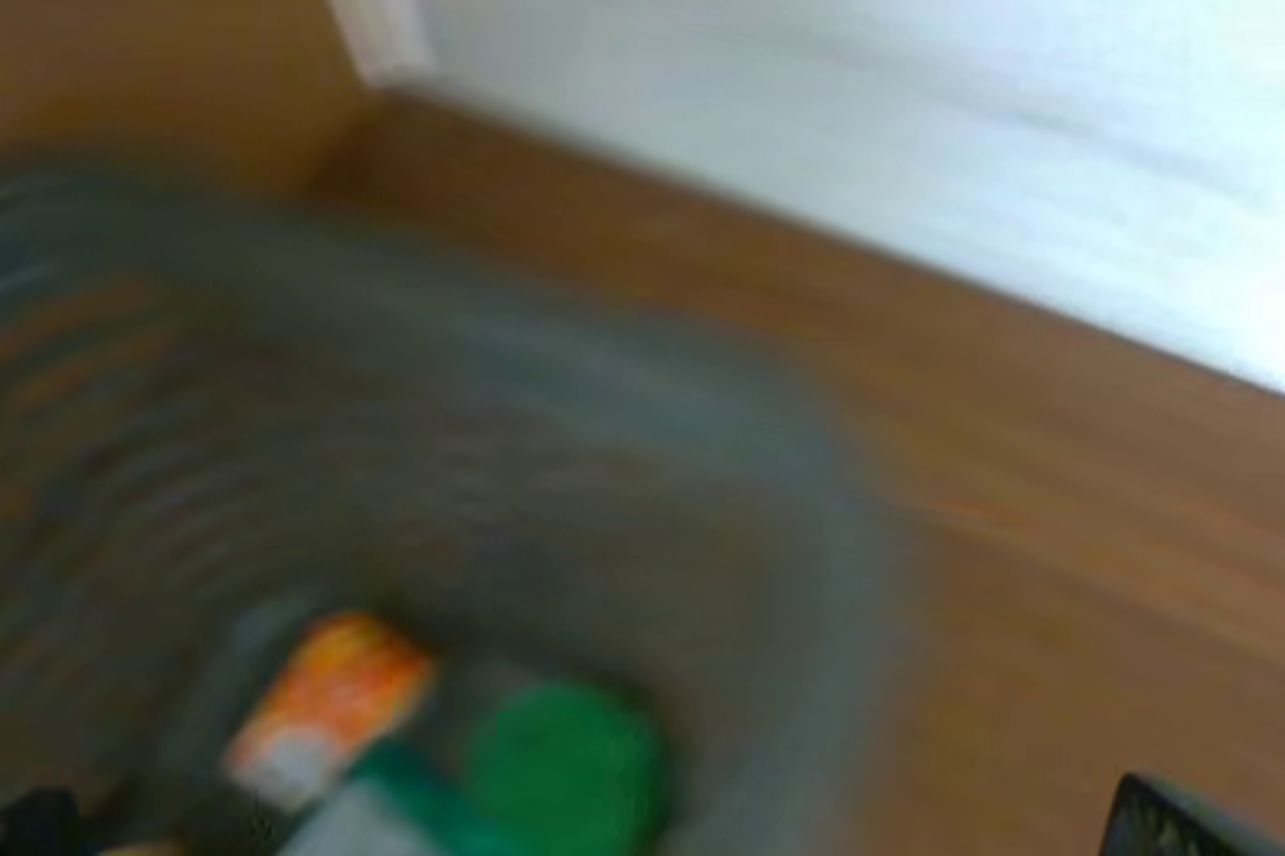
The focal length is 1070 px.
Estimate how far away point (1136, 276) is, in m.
0.556
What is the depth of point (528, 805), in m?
0.382
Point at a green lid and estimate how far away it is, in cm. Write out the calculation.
Location: (570, 753)
Edge pixels: (502, 709), (646, 837)
Size in the image = sqrt((646 - 502)**2 + (837 - 709)**2) = 193 px
Real size ~ 7.0 cm
Depth = focal length * real size / size in the image = 1070 * 7.0 / 193 = 38.8 cm
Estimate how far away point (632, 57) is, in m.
0.608
